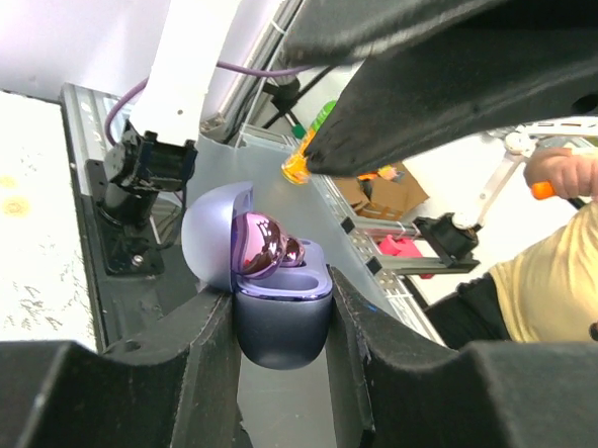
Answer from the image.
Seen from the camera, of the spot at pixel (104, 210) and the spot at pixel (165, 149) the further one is the spot at pixel (104, 210).
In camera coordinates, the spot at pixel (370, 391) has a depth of 65 millimeters.
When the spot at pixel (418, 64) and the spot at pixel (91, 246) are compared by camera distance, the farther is the spot at pixel (91, 246).
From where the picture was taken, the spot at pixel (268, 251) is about 106 millimeters away.
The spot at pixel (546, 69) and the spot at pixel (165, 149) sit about 387 millimeters from each other.
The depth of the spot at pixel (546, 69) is 100 millimeters.
